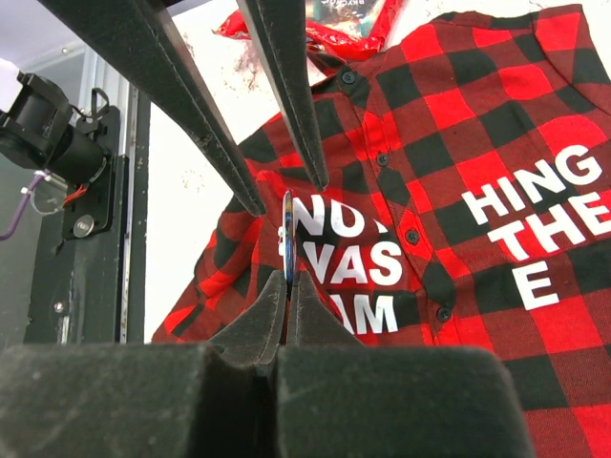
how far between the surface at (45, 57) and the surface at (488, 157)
~0.729 meters
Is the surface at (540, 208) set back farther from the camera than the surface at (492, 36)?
Nope
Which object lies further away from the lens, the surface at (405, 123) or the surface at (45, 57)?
The surface at (45, 57)
